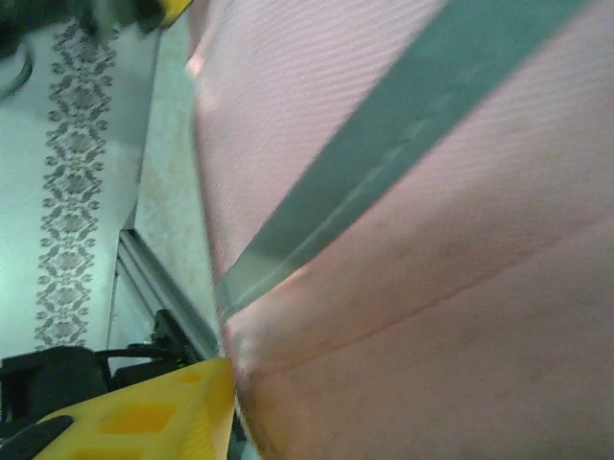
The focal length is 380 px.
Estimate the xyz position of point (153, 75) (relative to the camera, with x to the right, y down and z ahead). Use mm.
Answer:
(-208, -214, 505)

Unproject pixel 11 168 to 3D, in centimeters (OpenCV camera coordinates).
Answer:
(-37.9, -8.4, 47.7)

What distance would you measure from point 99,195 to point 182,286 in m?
0.26

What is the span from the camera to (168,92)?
1.450 ft

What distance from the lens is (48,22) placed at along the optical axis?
14.5 cm

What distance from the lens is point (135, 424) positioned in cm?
7.2

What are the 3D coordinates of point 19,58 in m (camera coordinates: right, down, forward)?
(-0.343, -0.209, 0.446)

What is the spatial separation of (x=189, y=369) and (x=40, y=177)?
0.54 metres

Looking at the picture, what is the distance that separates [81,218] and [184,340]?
29.7 centimetres

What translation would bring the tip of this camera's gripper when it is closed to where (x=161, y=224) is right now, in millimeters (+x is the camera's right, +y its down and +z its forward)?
(-174, -46, 354)

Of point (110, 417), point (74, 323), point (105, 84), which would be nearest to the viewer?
point (110, 417)

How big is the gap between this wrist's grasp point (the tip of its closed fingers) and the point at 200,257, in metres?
0.29

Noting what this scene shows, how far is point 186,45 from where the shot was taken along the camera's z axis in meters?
0.40

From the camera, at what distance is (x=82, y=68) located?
487 mm

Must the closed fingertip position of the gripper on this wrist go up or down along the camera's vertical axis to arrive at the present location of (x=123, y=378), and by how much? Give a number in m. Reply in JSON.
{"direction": "down", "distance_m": 0.091}

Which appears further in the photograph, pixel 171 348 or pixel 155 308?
pixel 155 308

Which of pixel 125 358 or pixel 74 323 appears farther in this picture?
pixel 74 323

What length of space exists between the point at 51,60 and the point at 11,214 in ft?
0.68

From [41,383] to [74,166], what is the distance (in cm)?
34.1

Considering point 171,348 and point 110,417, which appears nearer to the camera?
point 110,417

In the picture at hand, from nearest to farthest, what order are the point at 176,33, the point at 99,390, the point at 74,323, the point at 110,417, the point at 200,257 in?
the point at 110,417 → the point at 99,390 → the point at 200,257 → the point at 176,33 → the point at 74,323

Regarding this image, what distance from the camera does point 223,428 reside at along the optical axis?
84mm

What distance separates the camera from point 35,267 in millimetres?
534

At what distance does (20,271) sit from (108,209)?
5.65 inches

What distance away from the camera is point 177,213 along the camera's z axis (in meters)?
0.41

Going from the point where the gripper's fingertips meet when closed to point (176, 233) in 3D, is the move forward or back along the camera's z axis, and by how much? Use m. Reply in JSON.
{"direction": "forward", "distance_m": 0.320}

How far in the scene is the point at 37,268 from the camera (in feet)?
1.76
